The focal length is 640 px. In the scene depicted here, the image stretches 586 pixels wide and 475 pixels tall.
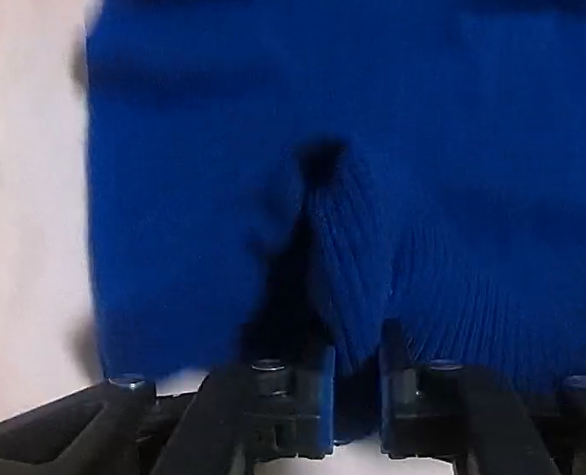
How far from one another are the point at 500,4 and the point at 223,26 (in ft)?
0.491

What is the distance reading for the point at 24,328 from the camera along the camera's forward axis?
0.593 feet

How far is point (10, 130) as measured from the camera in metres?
0.212

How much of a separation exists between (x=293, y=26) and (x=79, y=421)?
20.2cm

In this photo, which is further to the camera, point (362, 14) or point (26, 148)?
point (362, 14)

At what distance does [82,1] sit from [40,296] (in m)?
0.136

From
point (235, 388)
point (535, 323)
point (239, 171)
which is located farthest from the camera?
point (239, 171)

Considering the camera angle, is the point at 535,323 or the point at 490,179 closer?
the point at 535,323

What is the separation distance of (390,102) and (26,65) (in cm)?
14.4

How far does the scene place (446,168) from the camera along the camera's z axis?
0.233m

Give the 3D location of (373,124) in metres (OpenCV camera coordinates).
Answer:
(0.030, -0.042, 0.235)

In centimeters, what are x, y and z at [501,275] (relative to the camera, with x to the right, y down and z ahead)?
(7.3, 1.4, 21.5)

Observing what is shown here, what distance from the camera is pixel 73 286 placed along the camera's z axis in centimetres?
19.1

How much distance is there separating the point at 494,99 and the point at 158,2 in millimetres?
147

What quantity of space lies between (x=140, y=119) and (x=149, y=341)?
0.276 ft

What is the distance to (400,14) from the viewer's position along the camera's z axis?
0.270 meters

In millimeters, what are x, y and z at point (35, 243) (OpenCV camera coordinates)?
(-83, 3, 195)

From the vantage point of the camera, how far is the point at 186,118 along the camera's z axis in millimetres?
222

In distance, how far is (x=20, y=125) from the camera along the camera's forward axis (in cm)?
21.4

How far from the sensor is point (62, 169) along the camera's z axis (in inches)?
8.27

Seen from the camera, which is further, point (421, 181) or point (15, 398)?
point (421, 181)

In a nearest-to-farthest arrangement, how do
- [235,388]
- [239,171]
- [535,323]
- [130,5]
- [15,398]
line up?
[235,388]
[15,398]
[535,323]
[239,171]
[130,5]

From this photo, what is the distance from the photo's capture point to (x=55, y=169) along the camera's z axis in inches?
8.24
